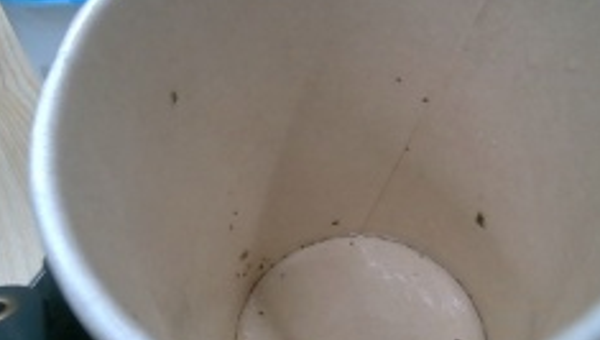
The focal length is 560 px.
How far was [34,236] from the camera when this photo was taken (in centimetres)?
35.6

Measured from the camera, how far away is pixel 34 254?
0.347 m

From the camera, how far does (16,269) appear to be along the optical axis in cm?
34.0

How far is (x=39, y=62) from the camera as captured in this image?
361mm

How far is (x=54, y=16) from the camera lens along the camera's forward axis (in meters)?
0.306

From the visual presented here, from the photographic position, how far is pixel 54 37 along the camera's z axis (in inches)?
12.73
